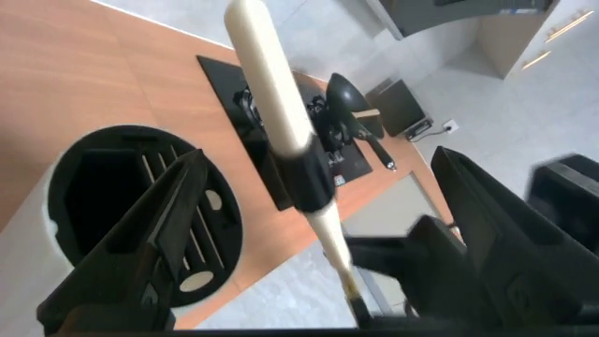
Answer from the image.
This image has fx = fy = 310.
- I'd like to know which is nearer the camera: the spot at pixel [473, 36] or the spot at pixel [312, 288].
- The spot at pixel [473, 36]
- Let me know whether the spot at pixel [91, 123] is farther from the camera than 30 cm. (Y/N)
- Y
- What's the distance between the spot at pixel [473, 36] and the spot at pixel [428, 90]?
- 36 cm
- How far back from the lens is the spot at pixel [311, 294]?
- 189 cm
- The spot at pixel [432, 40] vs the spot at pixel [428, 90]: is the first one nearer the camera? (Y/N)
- Y
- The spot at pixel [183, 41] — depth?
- 70 cm
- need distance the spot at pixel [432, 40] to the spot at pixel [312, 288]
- 156 cm
